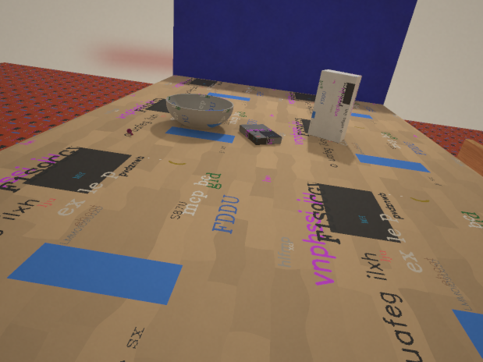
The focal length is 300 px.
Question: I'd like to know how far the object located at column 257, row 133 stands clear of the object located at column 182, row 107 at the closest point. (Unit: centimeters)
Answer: 2.2

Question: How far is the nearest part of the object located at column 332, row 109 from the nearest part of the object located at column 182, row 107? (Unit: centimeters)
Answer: 14.6

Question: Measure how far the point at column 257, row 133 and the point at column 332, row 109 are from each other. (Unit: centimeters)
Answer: 14.5

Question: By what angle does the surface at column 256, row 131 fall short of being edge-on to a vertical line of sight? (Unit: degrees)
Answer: 89

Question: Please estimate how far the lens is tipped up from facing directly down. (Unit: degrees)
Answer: 62

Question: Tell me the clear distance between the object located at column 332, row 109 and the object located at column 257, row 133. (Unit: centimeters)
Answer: 8.2

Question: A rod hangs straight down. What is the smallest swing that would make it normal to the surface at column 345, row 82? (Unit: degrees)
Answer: 90

